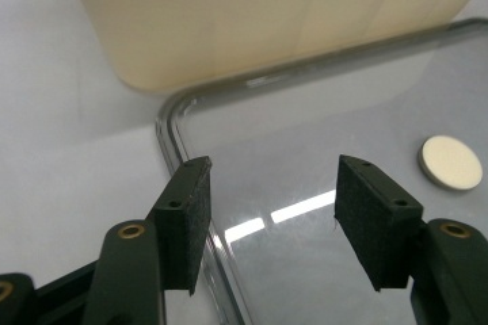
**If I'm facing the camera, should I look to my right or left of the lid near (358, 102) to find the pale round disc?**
Left

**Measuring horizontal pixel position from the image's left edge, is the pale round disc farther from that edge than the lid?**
Yes

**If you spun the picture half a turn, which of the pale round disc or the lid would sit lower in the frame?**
The lid

